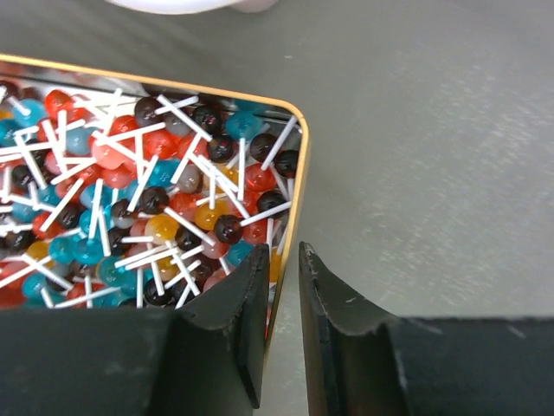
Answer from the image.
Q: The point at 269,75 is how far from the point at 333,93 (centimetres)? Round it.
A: ~3 centimetres
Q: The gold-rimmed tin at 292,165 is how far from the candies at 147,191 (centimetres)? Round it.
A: ~6 centimetres
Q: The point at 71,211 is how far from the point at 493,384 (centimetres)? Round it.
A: ~17 centimetres
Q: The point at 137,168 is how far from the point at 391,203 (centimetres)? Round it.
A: ~12 centimetres
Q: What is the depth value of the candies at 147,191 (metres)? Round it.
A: ~0.15 metres
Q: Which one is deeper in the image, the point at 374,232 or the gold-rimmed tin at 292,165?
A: the point at 374,232
